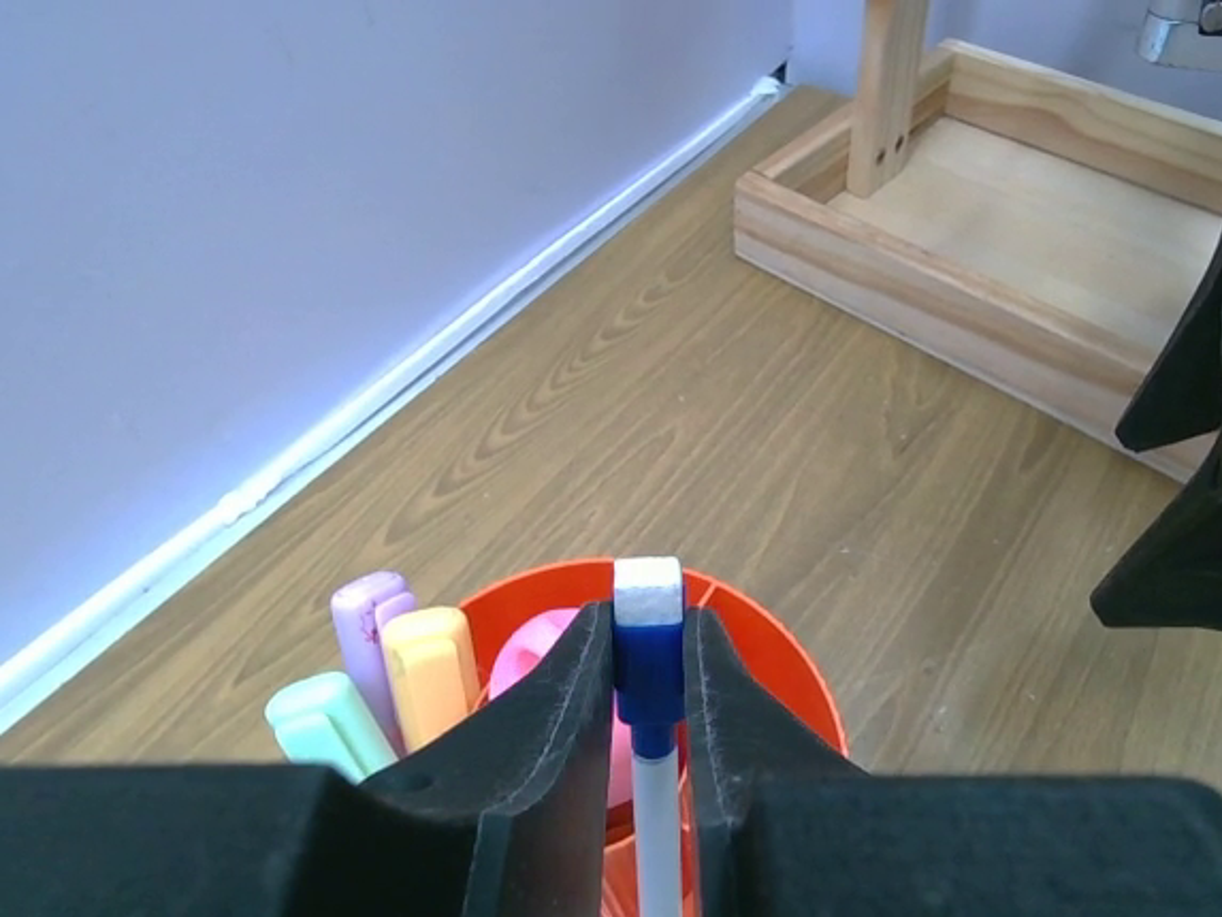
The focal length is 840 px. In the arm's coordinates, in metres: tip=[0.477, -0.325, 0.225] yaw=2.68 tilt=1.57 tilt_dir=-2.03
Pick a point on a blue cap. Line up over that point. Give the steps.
Blue cap: at (649, 738)
Where the gripper would land: (652, 627)
Error right in the picture ≈ 0.000 m
Error up in the picture ≈ -0.015 m
Picture right, in the arm's axes = (cos(yaw), sin(yaw)) = (cos(2.68), sin(2.68)) = (-0.895, 0.445)
Picture up, in the arm's axes = (-sin(yaw), cos(yaw)) = (-0.445, -0.895)
Move = error right × picture right + error up × picture up = 0.000 × (-0.895, 0.445) + (-0.015) × (-0.445, -0.895) = (0.007, 0.013) m
Goal = tip + move = (0.477, -0.325) + (0.007, 0.013) = (0.484, -0.312) m
Distance to move = √(0.007² + 0.013²) = 0.015 m
Lined up already (within 0.02 m)? 0.015 < 0.02, so yes
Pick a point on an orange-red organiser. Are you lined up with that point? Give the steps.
Orange-red organiser: at (788, 674)
Where the gripper would land: (652, 627)
Error right in the picture ≈ 0.031 m
Error up in the picture ≈ 0.054 m (measured in the arm's xy plane; from this camera angle, the point appears below the landing spot)
Picture right, in the arm's axes = (cos(yaw), sin(yaw)) = (cos(2.68), sin(2.68)) = (-0.895, 0.445)
Picture up, in the arm's axes = (-sin(yaw), cos(yaw)) = (-0.445, -0.895)
Move = error right × picture right + error up × picture up = 0.031 × (-0.895, 0.445) + 0.054 × (-0.445, -0.895) = (-0.052, -0.035) m
Goal = tip + move = (0.477, -0.325) + (-0.052, -0.035) = (0.425, -0.360) m
Distance to move = √((-0.052)² + (-0.035)²) = 0.063 m
Lined up (within 0.02 m)? 0.063 ≥ 0.02, so no
